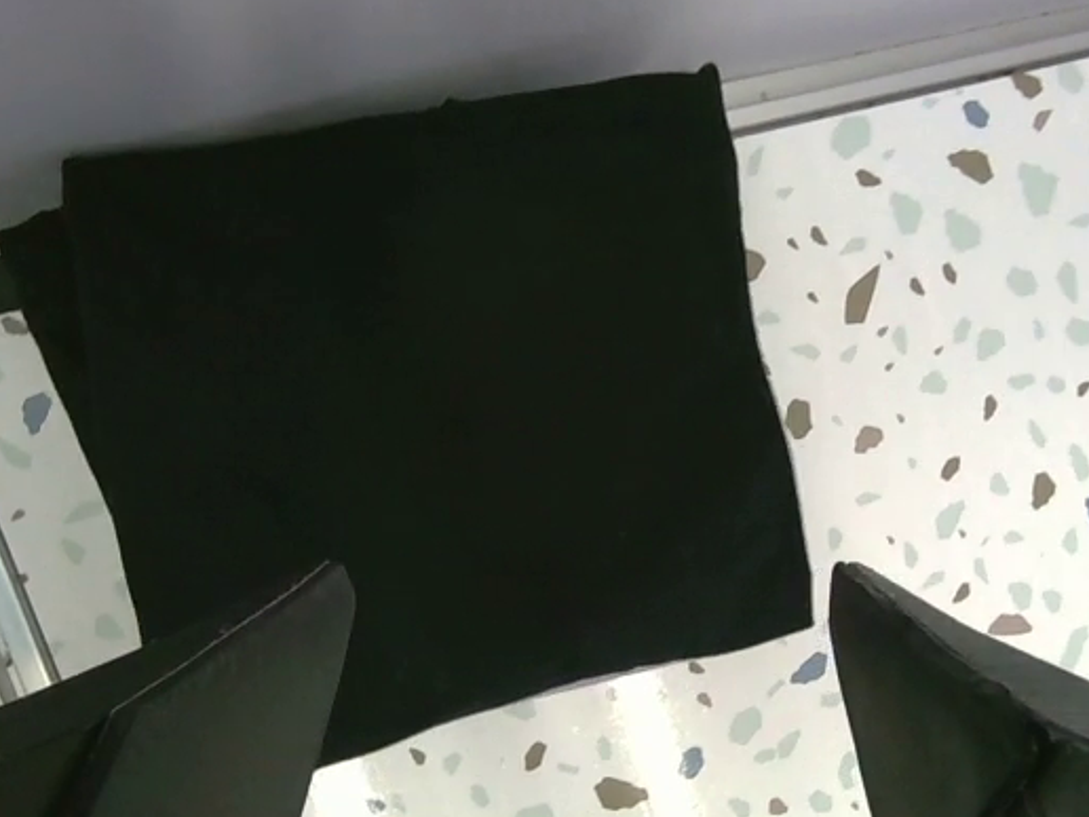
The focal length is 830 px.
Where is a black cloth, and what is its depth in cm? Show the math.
Pixel: (437, 349)
Edges: (99, 478), (759, 359)
Apparent span = sqrt((759 - 99)**2 + (478 - 359)**2) = 671 px
True span ~ 25.7 cm
Distance from the camera = focal length * true span / apparent span = 830 * 25.7 / 671 = 31.8 cm
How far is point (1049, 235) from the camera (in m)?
0.423
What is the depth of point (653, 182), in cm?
32.8
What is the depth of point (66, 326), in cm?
29.7
